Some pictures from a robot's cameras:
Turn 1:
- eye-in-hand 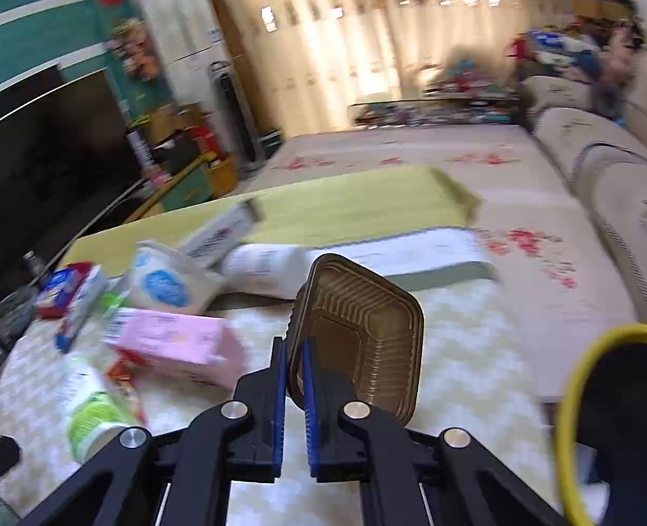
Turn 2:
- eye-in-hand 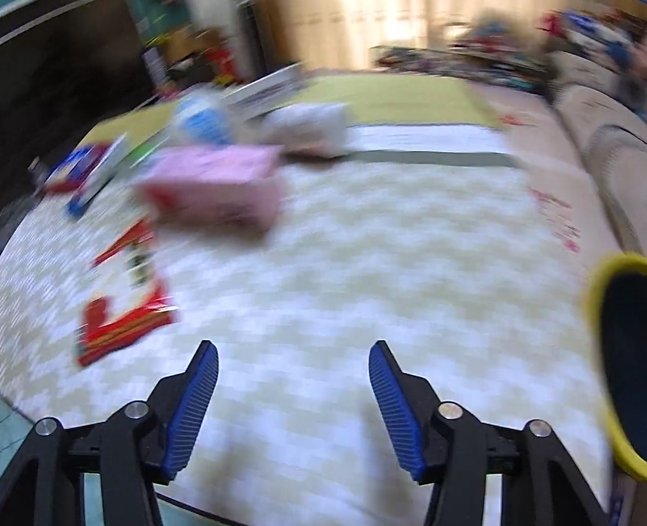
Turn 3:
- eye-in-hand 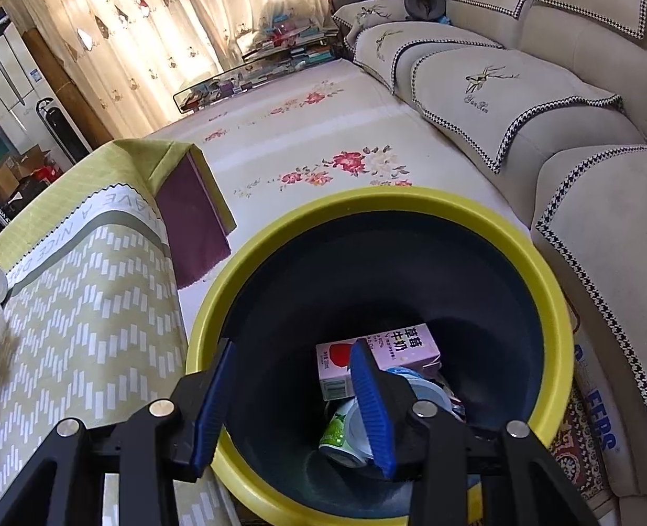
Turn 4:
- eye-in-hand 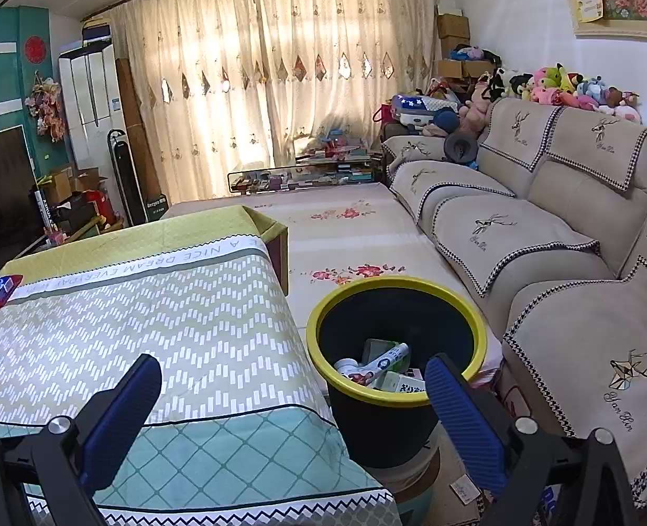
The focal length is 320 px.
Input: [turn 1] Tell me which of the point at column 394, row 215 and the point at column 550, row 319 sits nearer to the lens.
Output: Looks like the point at column 394, row 215.
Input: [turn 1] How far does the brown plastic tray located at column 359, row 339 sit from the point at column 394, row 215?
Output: Estimated: 22.1 cm.
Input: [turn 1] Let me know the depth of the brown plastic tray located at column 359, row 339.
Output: About 14.1 cm.
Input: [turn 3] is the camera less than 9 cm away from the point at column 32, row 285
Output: no
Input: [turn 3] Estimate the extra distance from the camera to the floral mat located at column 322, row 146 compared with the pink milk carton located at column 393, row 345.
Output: by 90.9 cm
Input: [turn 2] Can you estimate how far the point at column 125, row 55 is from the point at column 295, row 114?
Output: 194.5 cm or so.
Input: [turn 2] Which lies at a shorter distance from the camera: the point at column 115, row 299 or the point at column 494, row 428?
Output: That's the point at column 494, row 428.
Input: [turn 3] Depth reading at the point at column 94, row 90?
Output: The point at column 94, row 90 sits about 190.3 cm away.
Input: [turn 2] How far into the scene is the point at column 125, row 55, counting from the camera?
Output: The camera is 136.3 cm from the point at column 125, row 55.
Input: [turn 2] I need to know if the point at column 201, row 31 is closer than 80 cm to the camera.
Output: no
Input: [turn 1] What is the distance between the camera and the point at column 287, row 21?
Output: 208.4 cm from the camera.
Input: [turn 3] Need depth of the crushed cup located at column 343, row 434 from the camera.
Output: 27.0 cm from the camera.
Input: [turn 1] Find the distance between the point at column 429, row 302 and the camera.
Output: Somewhere near 25.1 cm.
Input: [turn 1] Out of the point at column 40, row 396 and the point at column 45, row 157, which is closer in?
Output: The point at column 40, row 396 is nearer the lens.
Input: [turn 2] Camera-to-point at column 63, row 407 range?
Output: The depth is 14.6 cm.
